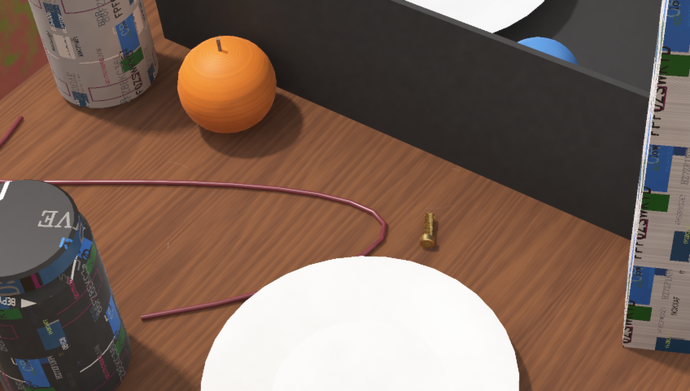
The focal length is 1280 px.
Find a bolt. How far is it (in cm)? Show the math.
Location: (428, 231)
Edges: (427, 213), (427, 248)
Size in the image = 248 − 213 = 35 px
Real size ≈ 2.3 cm
Distance = focal length × real size ÷ size in the image = 1280 × 2.3 ÷ 35 = 84.1 cm
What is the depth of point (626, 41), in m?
0.901
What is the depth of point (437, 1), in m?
0.942
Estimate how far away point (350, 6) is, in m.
0.796
